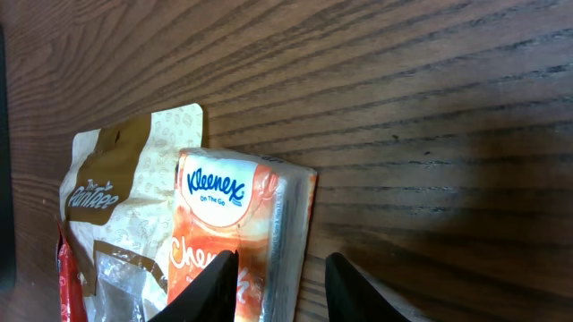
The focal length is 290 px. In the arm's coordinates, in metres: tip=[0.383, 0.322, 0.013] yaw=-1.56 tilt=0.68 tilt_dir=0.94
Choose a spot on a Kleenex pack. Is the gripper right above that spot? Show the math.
Kleenex pack: at (235, 210)
Where the gripper would land: (289, 262)
Gap right in the image ≈ -0.019 m
Gap up in the image ≈ 0.016 m
Image right, in the arm's axes = (cos(yaw), sin(yaw)) = (cos(-1.56), sin(-1.56)) = (0.011, -1.000)
Image up, in the arm's axes = (-sin(yaw), cos(yaw)) = (1.000, 0.011)
Move = gap right · image right + gap up · image up = -0.019 · (0.011, -1.000) + 0.016 · (1.000, 0.011) = (0.016, 0.019) m
Target = tip + move = (0.383, 0.322) + (0.016, 0.019) = (0.399, 0.341) m
Length of the move = √(0.016² + 0.019²) = 0.025 m
Lined up (within 0.02 m)? 0.025 ≥ 0.02, so no
